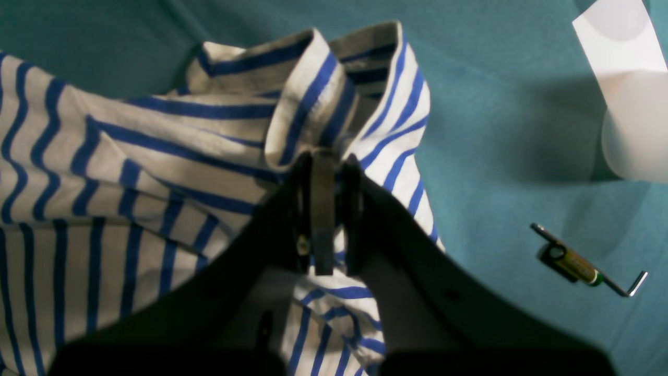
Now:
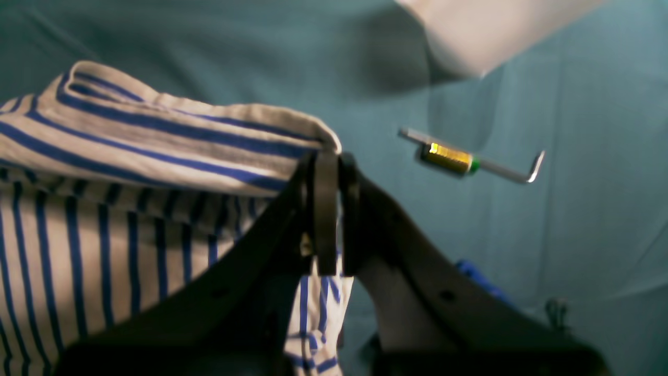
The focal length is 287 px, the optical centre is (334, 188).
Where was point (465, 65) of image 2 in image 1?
[637, 174]
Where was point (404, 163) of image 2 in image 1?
[526, 258]
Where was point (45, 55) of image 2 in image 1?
[172, 52]
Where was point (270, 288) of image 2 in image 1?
on the gripper
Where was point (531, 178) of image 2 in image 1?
[631, 293]
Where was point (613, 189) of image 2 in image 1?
out of view
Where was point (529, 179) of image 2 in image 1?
[629, 294]
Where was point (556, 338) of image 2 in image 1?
on the gripper
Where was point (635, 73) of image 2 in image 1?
out of view
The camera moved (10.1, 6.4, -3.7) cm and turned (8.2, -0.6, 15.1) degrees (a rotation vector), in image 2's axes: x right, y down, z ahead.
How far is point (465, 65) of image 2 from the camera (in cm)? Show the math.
In image 1: (637, 174)
Lens distortion: small
Without the rotation = (637, 174) rotated by (-8.2, 0.6, -15.1) degrees = (630, 136)
Shift in x = 630 - 465 = 165 px
Pixels from centre = 630 - 334 = 296 px
Depth = (focal length · move right - pixels from centre · move ahead) / shift = (287 · 10.1 - 296 · (-3.7)) / 165 = (2898.7 - (-1095.2)) / 165 = 3993.9 / 165 = 24.2 cm
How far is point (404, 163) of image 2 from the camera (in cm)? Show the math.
In image 1: (526, 258)
Lens distortion: small
Without the rotation = (526, 258) rotated by (-8.2, 0.6, -15.1) degrees = (554, 247)
Shift in x = 554 - 404 = 150 px
Pixels from centre = 554 - 334 = 220 px
Depth = (focal length · move right - pixels from centre · move ahead) / shift = (287 · 10.1 - 220 · (-3.7)) / 150 = (2898.7 - (-814)) / 150 = 3712.7 / 150 = 24.8 cm
